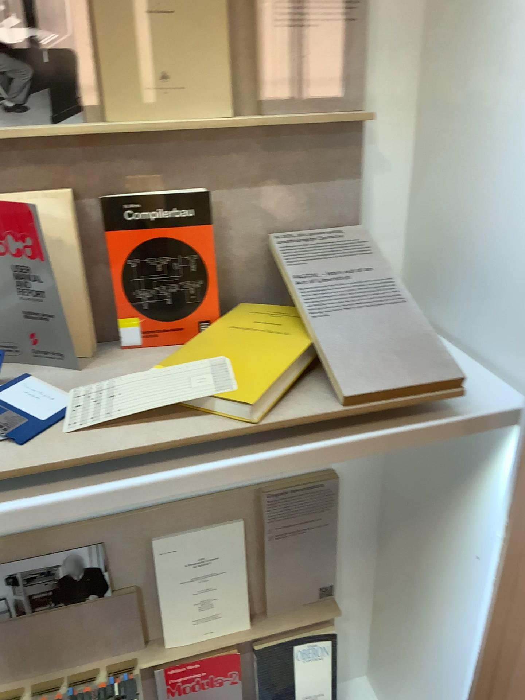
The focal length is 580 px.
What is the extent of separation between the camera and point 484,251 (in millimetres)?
751

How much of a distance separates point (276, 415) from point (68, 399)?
23 centimetres

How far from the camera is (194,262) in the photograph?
80 centimetres

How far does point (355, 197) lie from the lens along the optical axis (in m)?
0.88

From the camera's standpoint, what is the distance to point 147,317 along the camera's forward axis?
2.63 ft

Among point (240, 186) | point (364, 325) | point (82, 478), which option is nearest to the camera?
point (82, 478)

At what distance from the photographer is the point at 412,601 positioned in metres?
1.10

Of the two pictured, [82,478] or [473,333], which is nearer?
[82,478]

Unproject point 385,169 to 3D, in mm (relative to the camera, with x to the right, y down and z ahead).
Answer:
(192, -267, 897)

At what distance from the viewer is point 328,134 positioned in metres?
0.80

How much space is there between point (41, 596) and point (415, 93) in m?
1.03

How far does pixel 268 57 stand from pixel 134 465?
1.77 feet

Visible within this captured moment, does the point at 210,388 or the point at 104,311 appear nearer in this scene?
the point at 210,388

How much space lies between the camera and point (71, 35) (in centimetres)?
70

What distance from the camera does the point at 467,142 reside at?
765 mm

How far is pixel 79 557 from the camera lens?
102 cm

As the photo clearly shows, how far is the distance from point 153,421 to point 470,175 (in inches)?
20.3

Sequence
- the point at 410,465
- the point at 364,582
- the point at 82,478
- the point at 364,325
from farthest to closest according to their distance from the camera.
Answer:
the point at 364,582, the point at 410,465, the point at 364,325, the point at 82,478

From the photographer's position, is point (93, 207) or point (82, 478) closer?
point (82, 478)

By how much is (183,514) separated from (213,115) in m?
0.69

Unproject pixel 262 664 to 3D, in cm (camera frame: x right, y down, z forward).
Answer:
(0, 66, 119)

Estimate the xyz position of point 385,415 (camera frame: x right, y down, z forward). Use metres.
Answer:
(0.15, 0.09, 0.69)

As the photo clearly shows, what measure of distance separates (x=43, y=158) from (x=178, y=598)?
0.82m
